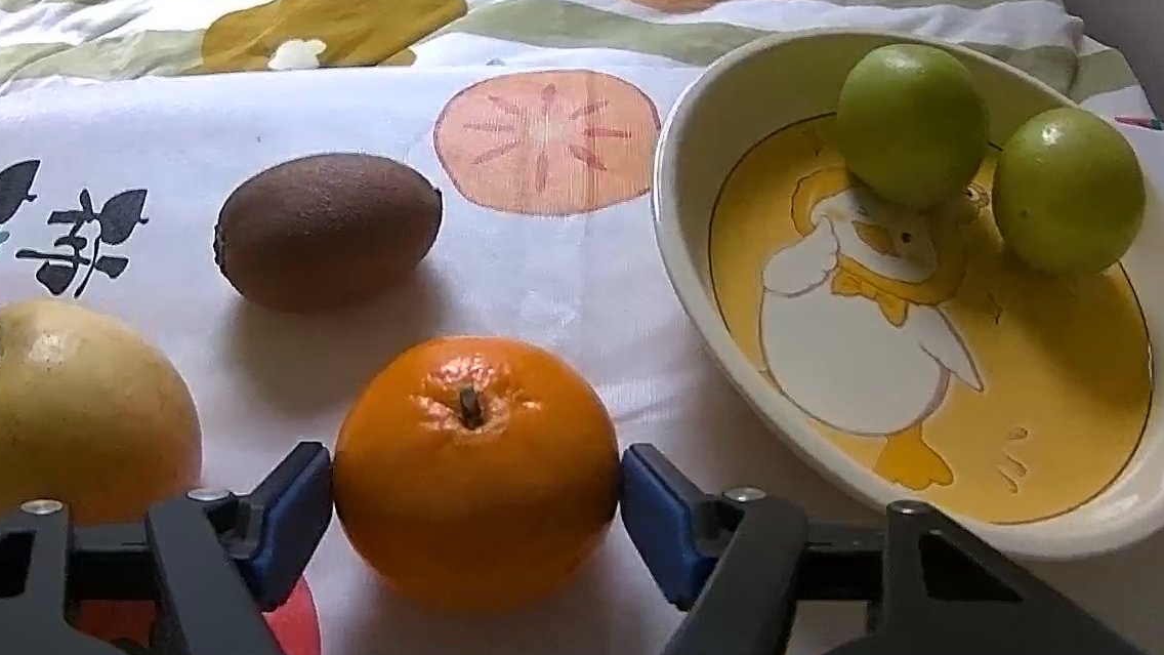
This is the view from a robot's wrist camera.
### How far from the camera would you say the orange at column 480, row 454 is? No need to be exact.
0.12 meters

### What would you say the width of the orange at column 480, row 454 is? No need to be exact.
0.05 meters

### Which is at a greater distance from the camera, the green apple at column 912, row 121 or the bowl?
the green apple

